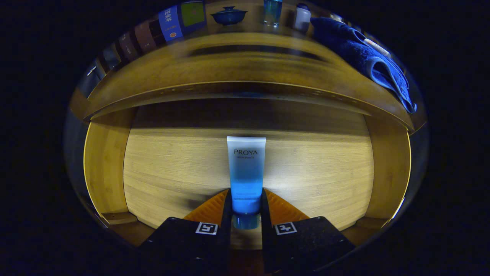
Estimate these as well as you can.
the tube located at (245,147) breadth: 3.1 cm
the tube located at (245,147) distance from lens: 11.0 cm
